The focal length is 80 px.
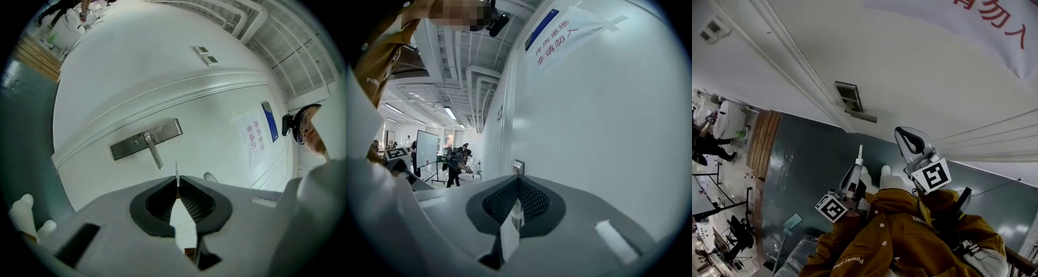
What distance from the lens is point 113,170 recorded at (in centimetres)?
30.6

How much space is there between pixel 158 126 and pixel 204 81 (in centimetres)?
30.2

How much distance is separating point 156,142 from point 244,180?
0.482 metres

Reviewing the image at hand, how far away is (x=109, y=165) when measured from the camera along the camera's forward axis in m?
0.306

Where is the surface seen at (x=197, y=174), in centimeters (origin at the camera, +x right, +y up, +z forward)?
(10.1, -15.4, 31.7)

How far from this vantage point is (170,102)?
1.069 feet

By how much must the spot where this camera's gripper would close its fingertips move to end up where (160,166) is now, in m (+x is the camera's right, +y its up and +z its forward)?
(-0.061, -0.062, 0.206)

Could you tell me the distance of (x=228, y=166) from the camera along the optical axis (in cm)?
32.1

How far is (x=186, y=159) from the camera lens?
321 mm

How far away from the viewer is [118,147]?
307 millimetres

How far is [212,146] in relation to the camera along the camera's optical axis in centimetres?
32.6

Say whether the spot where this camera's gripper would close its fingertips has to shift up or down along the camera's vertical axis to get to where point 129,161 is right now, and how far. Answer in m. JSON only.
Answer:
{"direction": "down", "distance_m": 0.047}

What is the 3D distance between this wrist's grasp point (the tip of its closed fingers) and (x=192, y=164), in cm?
22.9

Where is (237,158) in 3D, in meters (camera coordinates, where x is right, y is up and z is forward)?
(0.308, -0.101, 0.323)

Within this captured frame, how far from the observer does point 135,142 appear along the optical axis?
12.22 inches

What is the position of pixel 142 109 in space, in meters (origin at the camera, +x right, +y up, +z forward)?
(-0.128, 0.114, 0.315)

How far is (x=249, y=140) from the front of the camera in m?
0.329

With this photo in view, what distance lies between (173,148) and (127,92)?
0.321 m

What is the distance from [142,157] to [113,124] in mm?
198

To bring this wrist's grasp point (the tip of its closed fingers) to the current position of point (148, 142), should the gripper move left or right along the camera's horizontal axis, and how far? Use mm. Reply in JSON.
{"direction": "left", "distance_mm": 106}

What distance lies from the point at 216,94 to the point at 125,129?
1.460 ft

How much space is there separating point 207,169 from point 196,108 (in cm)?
26.7
